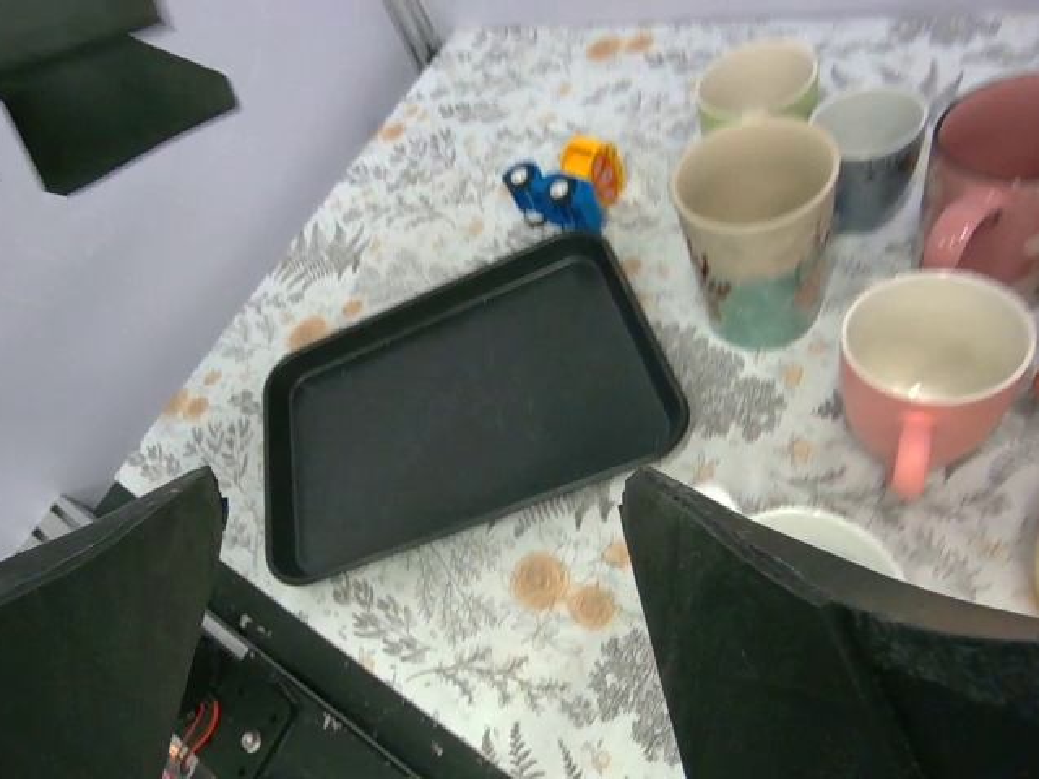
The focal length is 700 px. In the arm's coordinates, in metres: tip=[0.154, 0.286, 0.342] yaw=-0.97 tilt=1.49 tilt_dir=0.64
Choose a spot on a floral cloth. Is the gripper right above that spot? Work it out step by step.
Floral cloth: at (491, 617)
Where the gripper would land: (678, 736)
Error right in the image ≈ -0.110 m
Error up in the image ≈ 0.082 m
Image right, in the arm's axes = (cos(yaw), sin(yaw)) = (cos(-0.97), sin(-0.97)) = (0.565, -0.825)
Image up, in the arm's axes = (-sin(yaw), cos(yaw)) = (0.825, 0.565)
Move = error right · image right + error up · image up = -0.110 · (0.565, -0.825) + 0.082 · (0.825, 0.565) = (0.006, 0.137) m
Goal = tip + move = (0.154, 0.286) + (0.006, 0.137) = (0.160, 0.423) m
Distance to move = √(0.006² + 0.137²) = 0.137 m
Lined up (within 0.02 m)? 0.137 ≥ 0.02, so no
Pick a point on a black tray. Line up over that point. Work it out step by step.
Black tray: at (491, 396)
Where the gripper would land: (678, 736)
Error right in the image ≈ -0.098 m
Error up in the image ≈ 0.264 m
Image right, in the arm's axes = (cos(yaw), sin(yaw)) = (cos(-0.97), sin(-0.97)) = (0.565, -0.825)
Image up, in the arm's axes = (-sin(yaw), cos(yaw)) = (0.825, 0.565)
Move = error right · image right + error up · image up = -0.098 · (0.565, -0.825) + 0.264 · (0.825, 0.565) = (0.162, 0.230) m
Goal = tip + move = (0.154, 0.286) + (0.162, 0.230) = (0.316, 0.516) m
Distance to move = √(0.162² + 0.230²) = 0.281 m
Lined up to begin with (within 0.02 m)? 0.281 ≥ 0.02, so no
